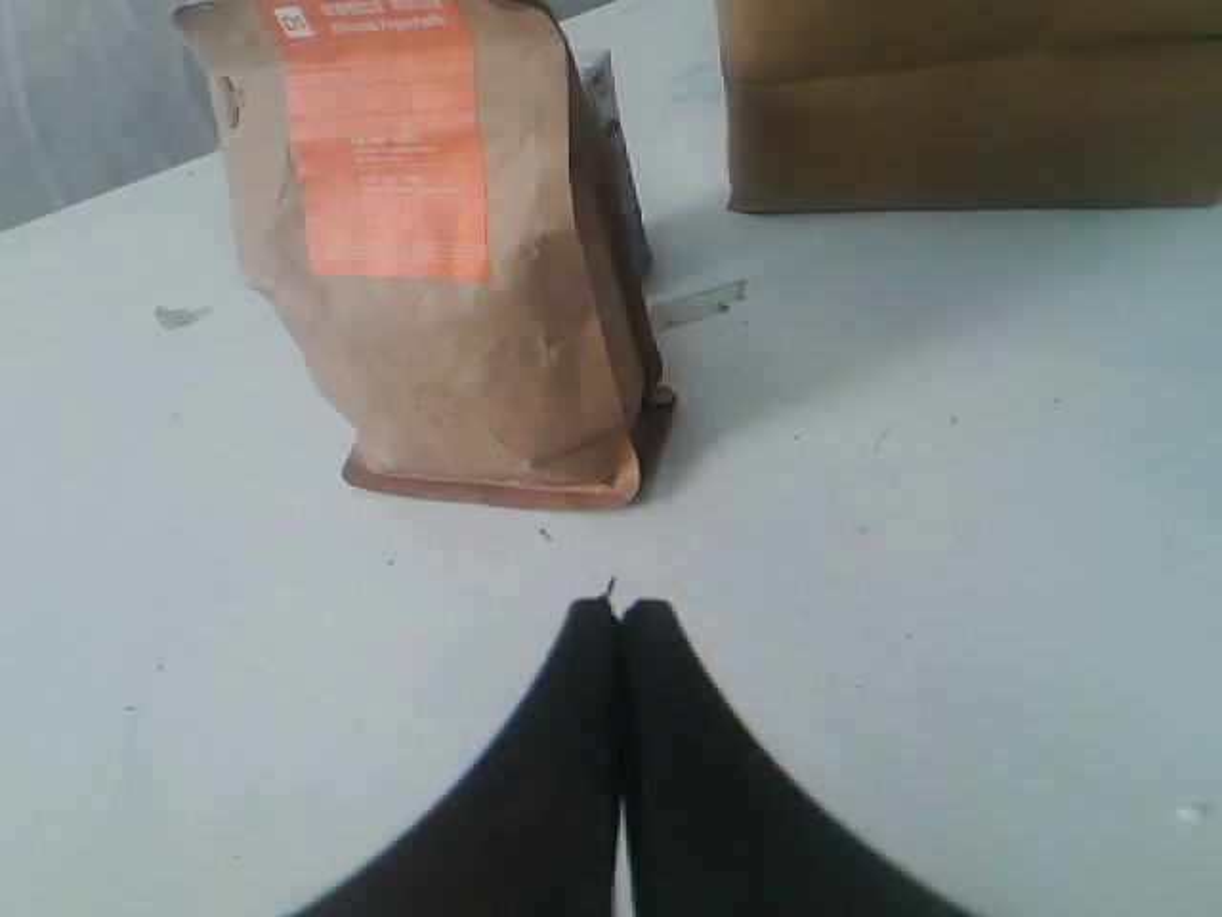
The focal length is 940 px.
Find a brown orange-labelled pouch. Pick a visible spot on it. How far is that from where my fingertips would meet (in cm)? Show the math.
Where the fingertips would meet: at (621, 666), depth ≈ 12.0 cm
Brown orange-labelled pouch: at (430, 228), depth ≈ 27.6 cm
Forward = object depth - fingertip depth = 27.6 - 12.0 = 15.6 cm
Right of the fingertips ≈ -5.4 cm
Down from the fingertips ≈ -8.7 cm
Total distance = √(forward² + right² + down²) = √(15.6² + (-5.4)² + (-8.7)²) = 18.7 cm
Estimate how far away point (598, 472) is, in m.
0.33
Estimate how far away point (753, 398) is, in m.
0.36
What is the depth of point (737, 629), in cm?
28.2
